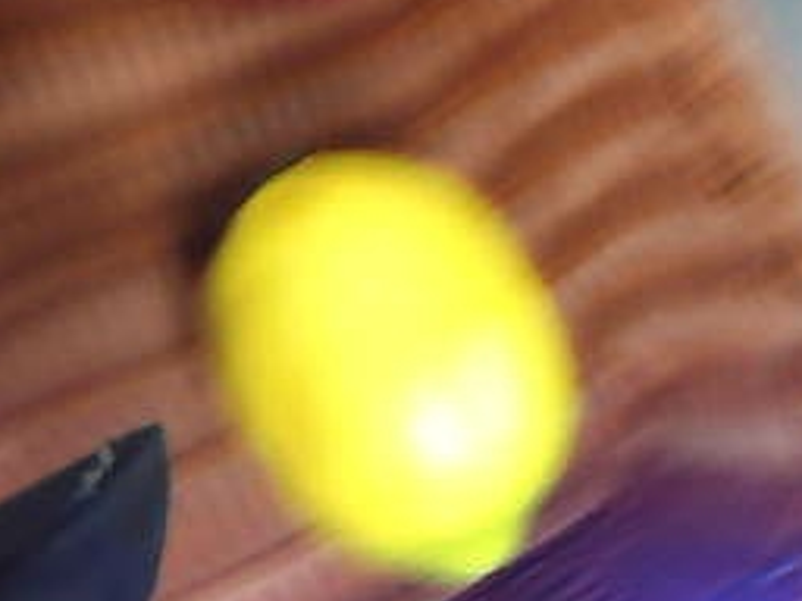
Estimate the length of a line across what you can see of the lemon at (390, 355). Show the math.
Physical size ~ 7.8 cm
Edges: (272, 178), (517, 546)
Size in the image = sqrt((517 - 272)**2 + (546 - 178)**2) = 442 px
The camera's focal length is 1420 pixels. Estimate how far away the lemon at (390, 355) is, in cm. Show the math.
Distance = focal length * physical size / size in the image = 1420 * 7.8 / 442 = 25.1 cm
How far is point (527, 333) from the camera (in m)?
0.245
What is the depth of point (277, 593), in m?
0.278
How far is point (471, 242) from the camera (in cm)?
24.9
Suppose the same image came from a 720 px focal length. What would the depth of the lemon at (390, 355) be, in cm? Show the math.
Distance = focal length * physical size / size in the image = 720 * 7.8 / 442 = 12.7 cm
